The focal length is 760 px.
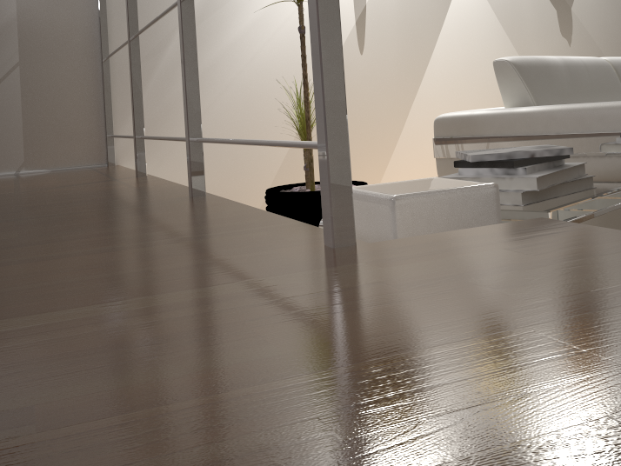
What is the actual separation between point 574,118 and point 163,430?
5.79 ft

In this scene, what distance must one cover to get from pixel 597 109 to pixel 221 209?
3.61 ft

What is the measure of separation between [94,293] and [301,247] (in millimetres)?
254

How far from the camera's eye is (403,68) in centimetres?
343

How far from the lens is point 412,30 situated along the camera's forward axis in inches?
135

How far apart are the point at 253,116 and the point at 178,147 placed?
340 millimetres

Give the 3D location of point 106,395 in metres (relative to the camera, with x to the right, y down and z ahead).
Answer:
(-0.12, 0.09, 0.48)

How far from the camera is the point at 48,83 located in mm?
2902

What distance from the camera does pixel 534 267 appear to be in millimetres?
721

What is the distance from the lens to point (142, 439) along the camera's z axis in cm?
42

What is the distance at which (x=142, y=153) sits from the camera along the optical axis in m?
2.29

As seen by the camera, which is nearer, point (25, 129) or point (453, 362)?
point (453, 362)

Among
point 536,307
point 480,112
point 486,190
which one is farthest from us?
point 480,112

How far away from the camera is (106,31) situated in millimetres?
2919

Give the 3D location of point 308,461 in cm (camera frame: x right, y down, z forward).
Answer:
(0, 10, 38)

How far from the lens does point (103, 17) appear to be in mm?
2908

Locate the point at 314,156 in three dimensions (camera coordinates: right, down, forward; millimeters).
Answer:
(16, -333, 3329)

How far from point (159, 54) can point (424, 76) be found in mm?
1229

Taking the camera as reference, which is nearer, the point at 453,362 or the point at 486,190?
the point at 453,362

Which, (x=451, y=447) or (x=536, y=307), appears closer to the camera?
(x=451, y=447)

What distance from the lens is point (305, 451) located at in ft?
1.27

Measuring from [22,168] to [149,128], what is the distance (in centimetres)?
49

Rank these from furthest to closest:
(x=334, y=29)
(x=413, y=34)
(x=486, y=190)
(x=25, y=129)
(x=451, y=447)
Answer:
(x=413, y=34), (x=25, y=129), (x=486, y=190), (x=334, y=29), (x=451, y=447)
